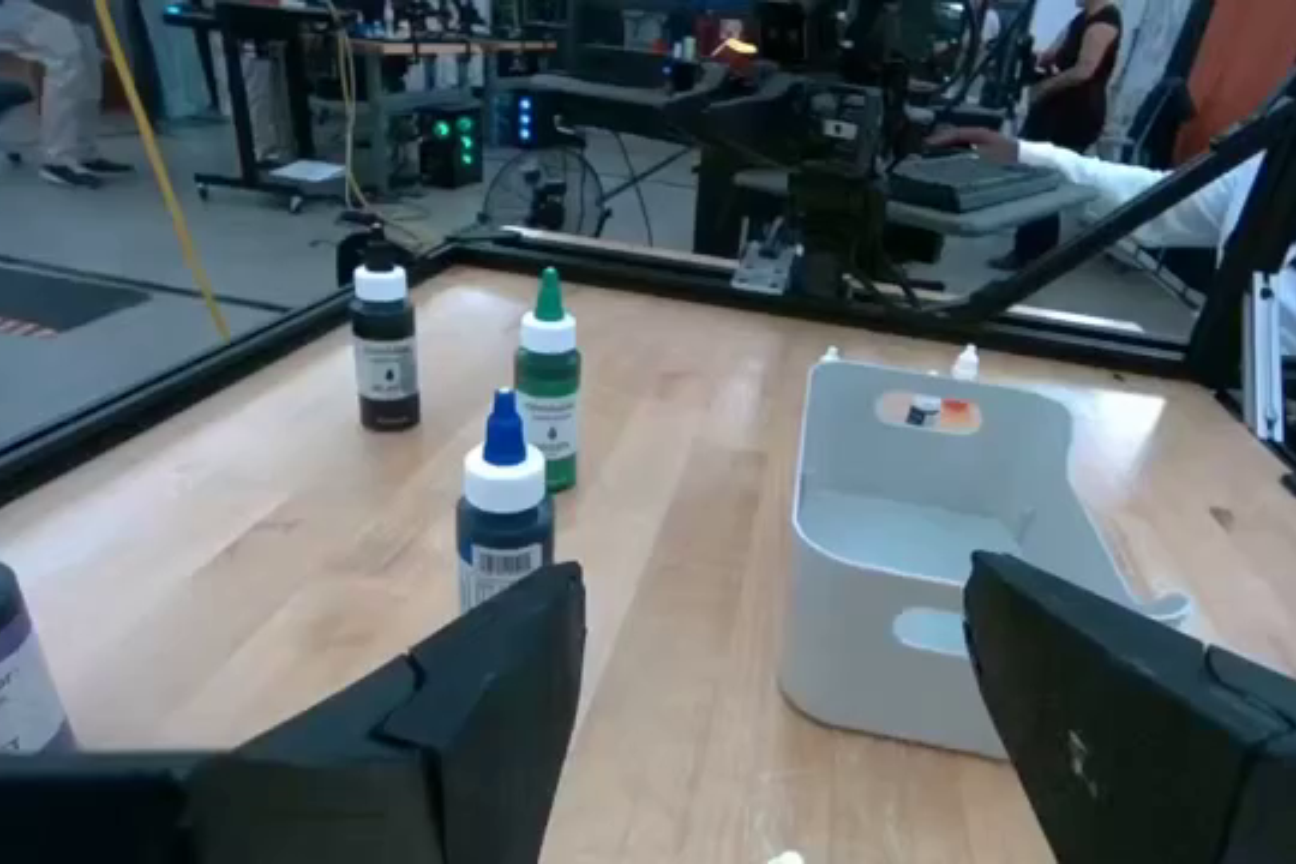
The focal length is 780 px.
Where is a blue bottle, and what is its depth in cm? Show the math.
Location: (507, 505)
Endpoints: (462, 500), (548, 500)
Span in the image = 548 - 462 = 86 px
Real span ≈ 2.9 cm
Depth = focal length · real span / span in the image = 780 · 2.9 / 86 = 26.3 cm
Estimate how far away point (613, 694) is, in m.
0.30
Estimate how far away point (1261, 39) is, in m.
2.97
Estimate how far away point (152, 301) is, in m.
2.68
